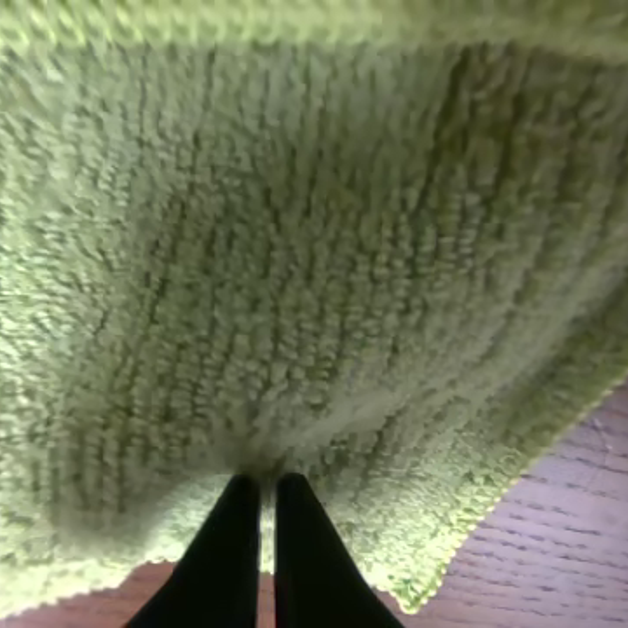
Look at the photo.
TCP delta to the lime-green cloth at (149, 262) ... left 2 centimetres, up 5 centimetres, back 0 centimetres
